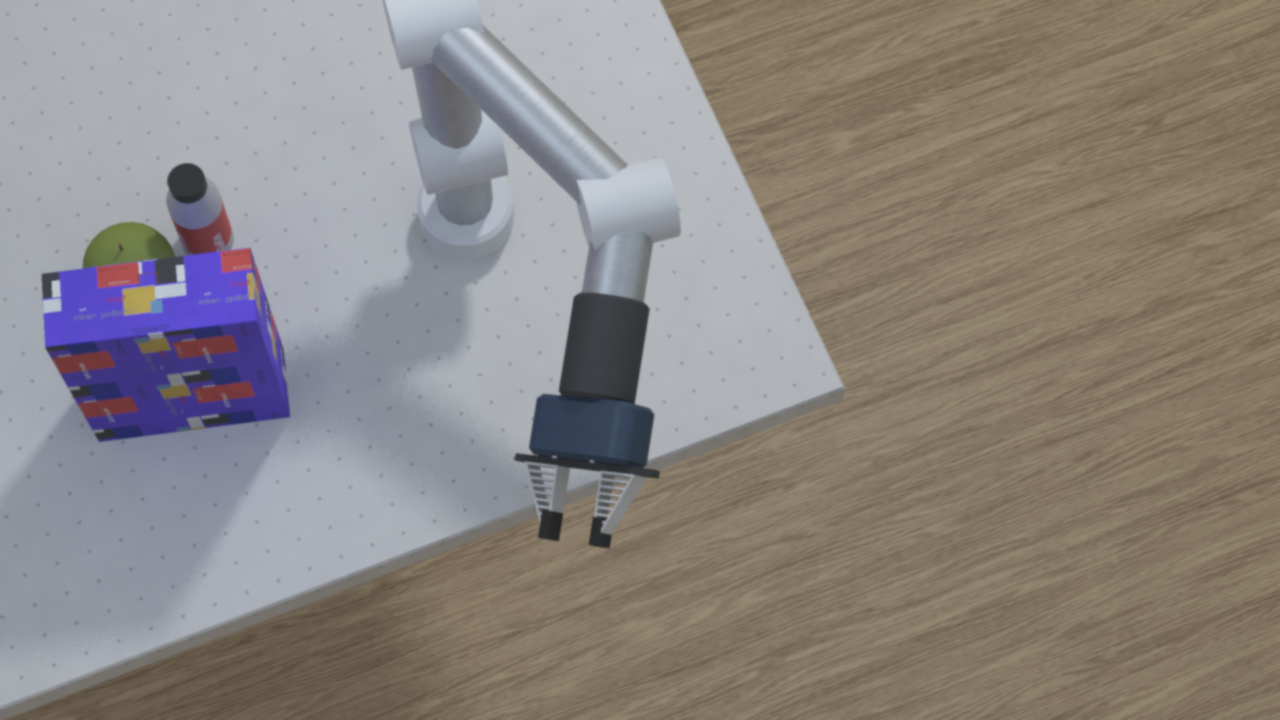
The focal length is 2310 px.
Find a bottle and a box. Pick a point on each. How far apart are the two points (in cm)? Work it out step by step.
Bottle: pixel (197, 211), depth ≈ 185.9 cm
Box: pixel (166, 344), depth ≈ 171.9 cm
Offset in the image plane ≈ 10.8 cm
Depth offset = 185.9 − 171.9 = 14.0 cm
Distance = √(offset in the image plane² + depth offset²) = √(10.8² + 14.0²) = 17.7 cm
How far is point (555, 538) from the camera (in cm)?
171.4
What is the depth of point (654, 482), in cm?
287.6
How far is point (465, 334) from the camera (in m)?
1.917
